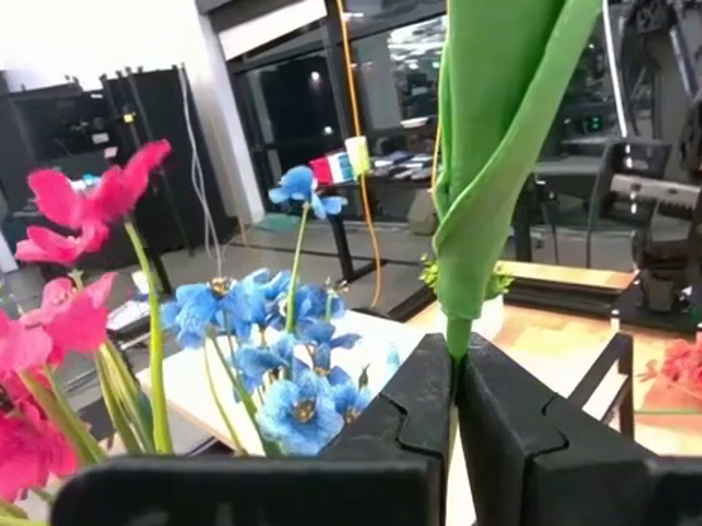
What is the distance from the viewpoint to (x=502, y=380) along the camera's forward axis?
0.076 metres

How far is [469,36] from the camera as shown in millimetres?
73

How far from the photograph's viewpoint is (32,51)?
12.441ft

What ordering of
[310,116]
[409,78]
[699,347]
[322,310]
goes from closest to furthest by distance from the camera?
[322,310] < [699,347] < [409,78] < [310,116]

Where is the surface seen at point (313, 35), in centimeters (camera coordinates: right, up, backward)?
(-30.2, 187.5, -406.3)

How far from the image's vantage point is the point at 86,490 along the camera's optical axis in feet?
0.125

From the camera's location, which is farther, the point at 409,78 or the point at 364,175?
the point at 409,78

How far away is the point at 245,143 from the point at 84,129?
181.4 cm

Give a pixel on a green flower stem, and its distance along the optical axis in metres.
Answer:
(487,131), 0.077 metres

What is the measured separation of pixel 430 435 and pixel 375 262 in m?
3.469

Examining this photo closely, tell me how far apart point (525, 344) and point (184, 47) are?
177.93 inches

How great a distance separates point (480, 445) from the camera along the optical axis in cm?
7.8

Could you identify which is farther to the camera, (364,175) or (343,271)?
(343,271)

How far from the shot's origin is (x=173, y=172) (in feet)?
13.543

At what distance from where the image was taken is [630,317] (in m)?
0.645

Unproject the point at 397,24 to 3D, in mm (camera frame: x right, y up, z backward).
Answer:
(362, 1827, -3725)

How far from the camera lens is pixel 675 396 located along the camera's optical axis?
0.502 m

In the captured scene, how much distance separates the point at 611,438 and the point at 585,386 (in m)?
0.259
